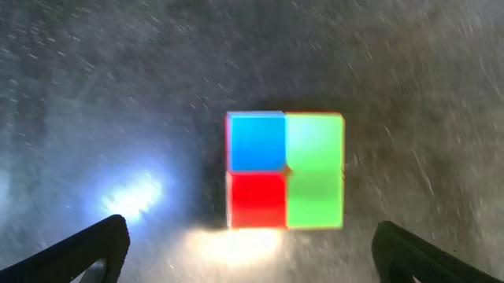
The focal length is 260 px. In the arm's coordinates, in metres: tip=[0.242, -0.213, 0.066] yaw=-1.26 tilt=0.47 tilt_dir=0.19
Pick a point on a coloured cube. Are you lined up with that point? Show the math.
Coloured cube: at (285, 170)
Spot straight below the gripper: (250, 216)
Error right in the image ≈ 0.014 m
Error up in the image ≈ 0.020 m
Image right, in the arm's axes = (cos(yaw), sin(yaw)) = (cos(-1.26), sin(-1.26)) = (0.306, -0.952)
Image up, in the arm's axes = (-sin(yaw), cos(yaw)) = (0.952, 0.306)
Move = error right × image right + error up × image up = 0.014 × (0.306, -0.952) + 0.020 × (0.952, 0.306) = (0.023, -0.007) m
New position = tip + move = (0.242, -0.213) + (0.023, -0.007) = (0.265, -0.220) m
Distance to move = √(0.023² + (-0.007)²) = 0.024 m
Lined up (within 0.02 m)? 0.024 ≥ 0.02, so no
